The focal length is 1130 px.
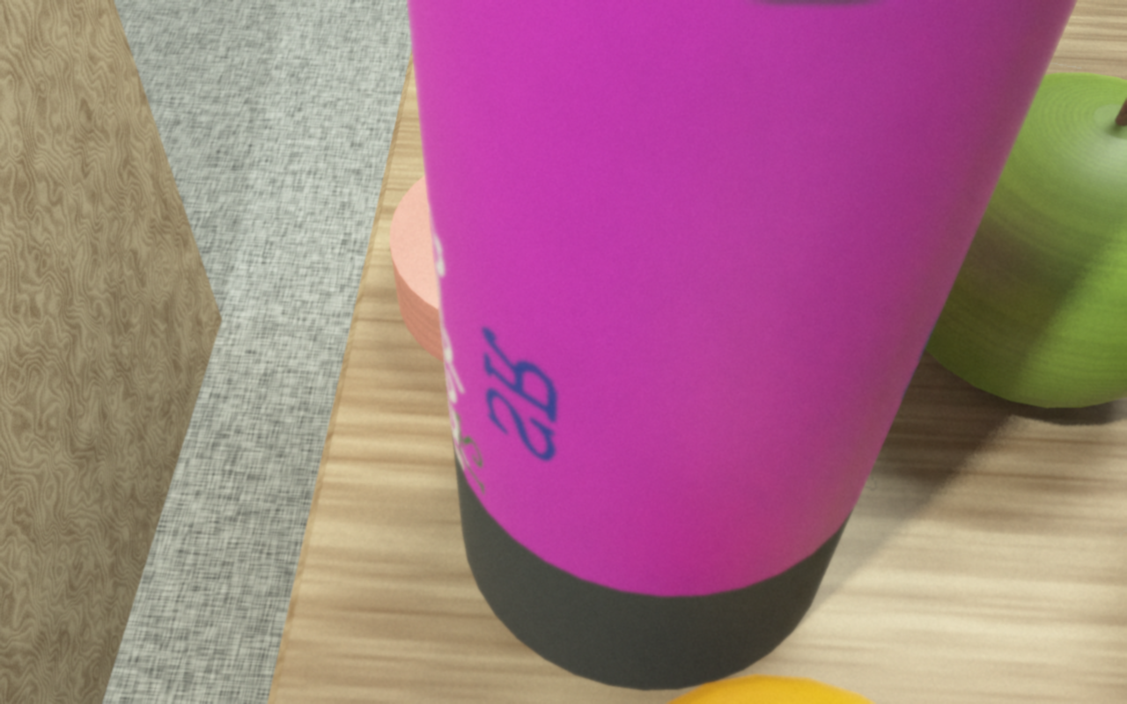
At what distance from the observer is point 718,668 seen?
0.209 meters

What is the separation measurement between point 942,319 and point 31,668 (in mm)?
715

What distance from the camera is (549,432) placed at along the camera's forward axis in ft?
0.508

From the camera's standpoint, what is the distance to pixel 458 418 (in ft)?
0.600

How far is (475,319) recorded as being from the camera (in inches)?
5.91

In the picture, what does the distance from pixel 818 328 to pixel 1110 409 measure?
15.7 centimetres

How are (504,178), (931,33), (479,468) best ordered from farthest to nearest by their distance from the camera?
1. (479,468)
2. (504,178)
3. (931,33)

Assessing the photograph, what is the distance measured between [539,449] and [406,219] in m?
0.115

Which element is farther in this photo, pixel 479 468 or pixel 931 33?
pixel 479 468

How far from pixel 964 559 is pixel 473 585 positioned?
0.100 metres

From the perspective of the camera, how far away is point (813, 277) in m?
0.122

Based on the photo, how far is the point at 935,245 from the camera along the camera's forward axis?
0.420ft

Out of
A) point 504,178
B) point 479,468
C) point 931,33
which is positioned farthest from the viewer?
point 479,468

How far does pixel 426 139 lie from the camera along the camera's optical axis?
0.140m

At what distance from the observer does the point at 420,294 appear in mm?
247

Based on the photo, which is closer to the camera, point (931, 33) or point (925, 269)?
point (931, 33)

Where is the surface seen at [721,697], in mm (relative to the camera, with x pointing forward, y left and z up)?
(161, -22, -49)

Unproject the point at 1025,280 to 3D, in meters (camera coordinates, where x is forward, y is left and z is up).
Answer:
(0.213, -0.087, 0.014)

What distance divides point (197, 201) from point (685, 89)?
1190 millimetres

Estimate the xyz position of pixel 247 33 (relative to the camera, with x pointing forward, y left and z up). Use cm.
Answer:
(139.5, 38.9, 39.2)

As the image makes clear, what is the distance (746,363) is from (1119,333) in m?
0.115

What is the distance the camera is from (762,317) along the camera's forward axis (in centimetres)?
12.7
